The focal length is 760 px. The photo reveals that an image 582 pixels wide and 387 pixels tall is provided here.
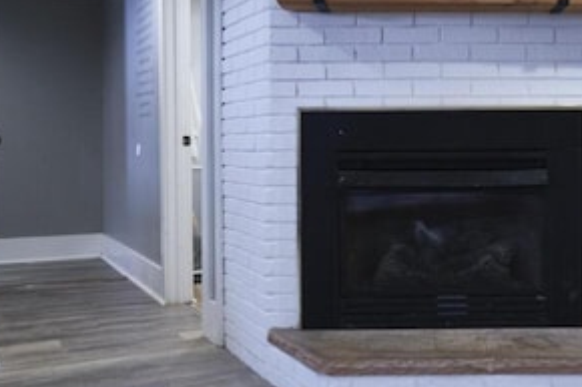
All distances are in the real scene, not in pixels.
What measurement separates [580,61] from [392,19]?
0.70m

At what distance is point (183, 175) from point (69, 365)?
1.47m

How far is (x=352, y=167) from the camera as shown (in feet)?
9.08

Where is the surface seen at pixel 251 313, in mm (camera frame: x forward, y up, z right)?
(3075, -470, -142)

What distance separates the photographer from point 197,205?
5.17m

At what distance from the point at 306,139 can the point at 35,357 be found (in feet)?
4.96

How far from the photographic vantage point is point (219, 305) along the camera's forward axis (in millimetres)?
3470

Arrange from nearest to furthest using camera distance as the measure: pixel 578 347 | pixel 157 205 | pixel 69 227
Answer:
pixel 578 347, pixel 157 205, pixel 69 227

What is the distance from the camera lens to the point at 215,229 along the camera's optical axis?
3.45 m

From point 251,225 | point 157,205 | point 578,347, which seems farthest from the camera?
point 157,205

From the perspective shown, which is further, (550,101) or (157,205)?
(157,205)

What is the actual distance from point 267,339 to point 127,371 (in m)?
0.62

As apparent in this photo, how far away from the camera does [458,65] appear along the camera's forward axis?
2680 millimetres

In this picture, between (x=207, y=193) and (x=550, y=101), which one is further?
(x=207, y=193)

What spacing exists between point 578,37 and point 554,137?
1.23 ft

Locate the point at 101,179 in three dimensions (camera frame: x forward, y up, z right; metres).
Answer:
(6.39, 0.12, -1.47)

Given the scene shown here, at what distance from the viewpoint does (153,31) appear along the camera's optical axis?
14.9ft

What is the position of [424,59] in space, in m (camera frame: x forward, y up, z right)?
(2.70, 0.49, 0.48)

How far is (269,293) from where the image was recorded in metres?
2.88

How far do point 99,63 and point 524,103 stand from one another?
14.5ft

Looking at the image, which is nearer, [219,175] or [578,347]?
[578,347]

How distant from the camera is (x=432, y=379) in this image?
2.39 m

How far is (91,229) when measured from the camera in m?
6.39
